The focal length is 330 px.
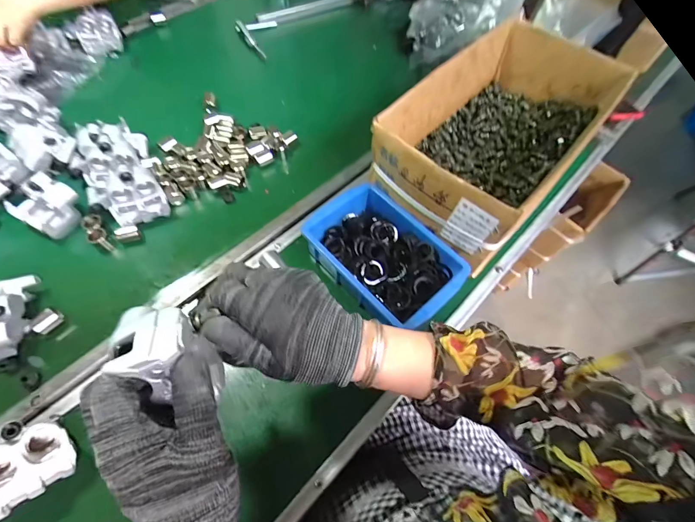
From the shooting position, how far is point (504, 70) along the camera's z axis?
654mm

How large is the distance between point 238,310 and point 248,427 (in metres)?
0.21

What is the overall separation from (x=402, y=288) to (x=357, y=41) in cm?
66.0

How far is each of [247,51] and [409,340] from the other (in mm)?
738

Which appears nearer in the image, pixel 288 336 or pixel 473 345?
pixel 288 336

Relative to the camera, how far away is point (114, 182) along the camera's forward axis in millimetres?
479

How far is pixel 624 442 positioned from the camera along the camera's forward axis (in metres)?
0.22

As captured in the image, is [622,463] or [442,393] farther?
[442,393]

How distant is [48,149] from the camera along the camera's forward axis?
502mm

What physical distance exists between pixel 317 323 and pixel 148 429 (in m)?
0.13

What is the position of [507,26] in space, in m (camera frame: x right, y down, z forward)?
(0.282, -0.413, 0.593)

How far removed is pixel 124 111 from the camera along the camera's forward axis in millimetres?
614

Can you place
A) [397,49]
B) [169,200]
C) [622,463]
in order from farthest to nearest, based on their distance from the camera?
[397,49]
[169,200]
[622,463]

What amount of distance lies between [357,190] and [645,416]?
0.40 meters

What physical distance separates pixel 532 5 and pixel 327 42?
0.42 metres

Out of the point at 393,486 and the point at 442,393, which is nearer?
the point at 442,393

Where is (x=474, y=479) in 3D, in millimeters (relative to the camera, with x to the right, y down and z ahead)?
(146, 251, 390)

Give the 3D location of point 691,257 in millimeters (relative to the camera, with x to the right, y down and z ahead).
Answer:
(1229, -14, 1226)

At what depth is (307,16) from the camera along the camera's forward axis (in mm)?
794

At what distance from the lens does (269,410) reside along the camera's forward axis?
398mm

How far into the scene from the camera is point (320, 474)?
14.65 inches

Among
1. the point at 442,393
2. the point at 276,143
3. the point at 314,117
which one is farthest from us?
the point at 314,117

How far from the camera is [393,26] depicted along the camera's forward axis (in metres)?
0.83
